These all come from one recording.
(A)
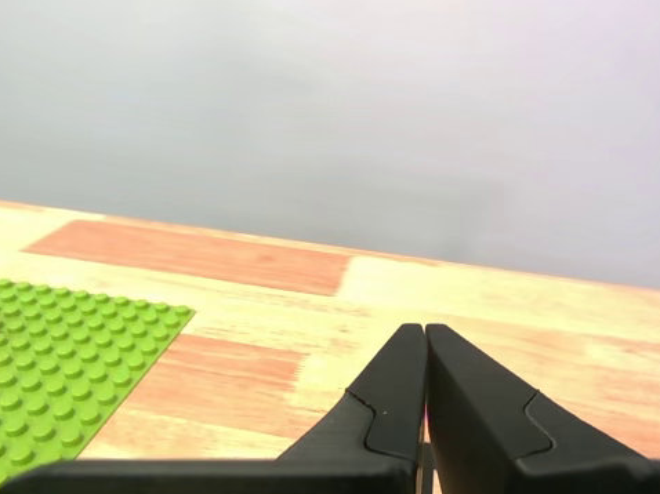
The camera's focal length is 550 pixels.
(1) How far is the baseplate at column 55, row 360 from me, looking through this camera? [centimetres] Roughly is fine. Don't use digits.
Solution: Thirty-seven centimetres.
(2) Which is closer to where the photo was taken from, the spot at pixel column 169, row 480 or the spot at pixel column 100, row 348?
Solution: The spot at pixel column 169, row 480.
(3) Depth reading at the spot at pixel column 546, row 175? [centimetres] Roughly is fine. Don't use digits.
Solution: Ninety-four centimetres.
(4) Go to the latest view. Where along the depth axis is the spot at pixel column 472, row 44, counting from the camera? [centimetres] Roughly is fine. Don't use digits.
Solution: Eighty-eight centimetres.
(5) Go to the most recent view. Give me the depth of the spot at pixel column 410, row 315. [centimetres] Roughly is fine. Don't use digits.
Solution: Forty-three centimetres.
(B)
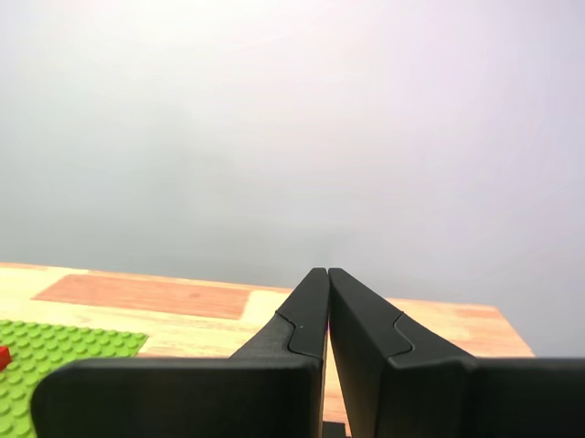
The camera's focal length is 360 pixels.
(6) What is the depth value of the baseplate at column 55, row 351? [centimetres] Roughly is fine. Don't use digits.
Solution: Thirty-eight centimetres.
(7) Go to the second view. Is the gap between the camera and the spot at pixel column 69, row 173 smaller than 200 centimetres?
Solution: Yes.
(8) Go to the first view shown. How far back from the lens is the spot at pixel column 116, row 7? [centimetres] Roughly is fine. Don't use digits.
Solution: Ninety-nine centimetres.
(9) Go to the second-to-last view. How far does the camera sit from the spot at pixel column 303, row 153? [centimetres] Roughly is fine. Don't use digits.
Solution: One hundred three centimetres.
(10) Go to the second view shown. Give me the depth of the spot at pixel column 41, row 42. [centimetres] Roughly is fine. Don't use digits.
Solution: Ninety-four centimetres.
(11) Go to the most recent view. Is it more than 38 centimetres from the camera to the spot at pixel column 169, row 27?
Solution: Yes.
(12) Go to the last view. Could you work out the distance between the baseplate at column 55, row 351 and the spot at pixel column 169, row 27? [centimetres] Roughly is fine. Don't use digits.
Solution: Eighty-two centimetres.
